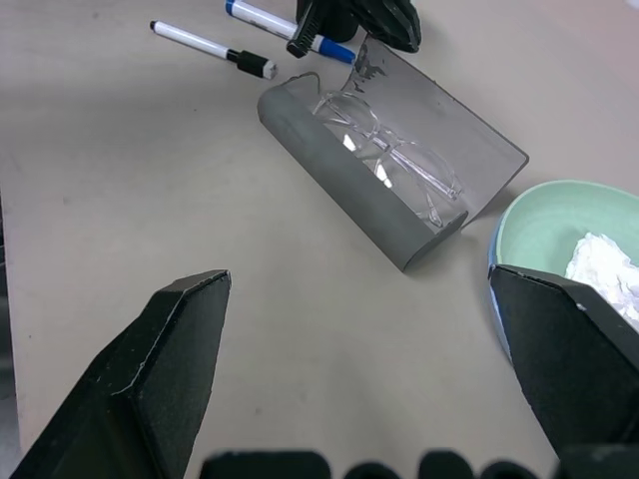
[request] Which is the more distant of point (x=315, y=363) and point (x=187, y=29)?
[reply] Point (x=187, y=29).
[request] Okay, the case at pixel (x=384, y=195) versus point (x=635, y=346): which one's closer to the camera?
[reply] Point (x=635, y=346).
[request] Which of point (x=26, y=397) and point (x=347, y=58) is the camera farther from?
[reply] Point (x=347, y=58).
[request] What's the spatial distance between the case at pixel (x=384, y=195) and point (x=347, y=58)? No need to be exact.
[reply] 18 cm.
[request] Now find how far point (x=187, y=29) is from point (x=635, y=346). No need to be exact.
[reply] 37 cm.
[request] Does point (x=337, y=422) appear deeper in the image than point (x=47, y=36)? Reply YES or NO.
[reply] NO.
[request] What's the length of the vector from point (x=47, y=36) to point (x=337, y=422)? No need to be exact.
[reply] 34 cm.
[request] Now find how far point (x=26, y=397) is from point (x=315, y=363). No need to be exact.
[reply] 12 cm.
